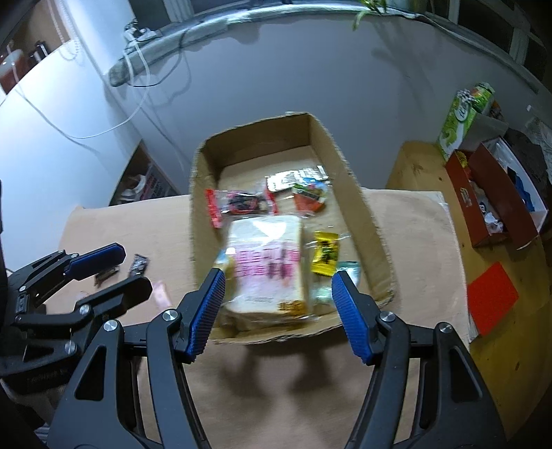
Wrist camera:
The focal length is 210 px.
* **depth to the bread bag @ [268, 263]:** 20.1cm
* **depth of the long cardboard box @ [358, 208]:** 20.8cm
* **closer to viewer the spot at pixel [120, 159] vs the spot at pixel [451, 282]:** the spot at pixel [451, 282]
* **the spot at pixel [268, 237] distance from lens:** 21.4cm
* **measured depth of the spot at pixel [151, 350]:** 5.3cm
* **estimated depth of the spot at pixel [445, 219]:** 22.1cm
* **the spot at pixel [221, 318] camera depth:** 18.3cm
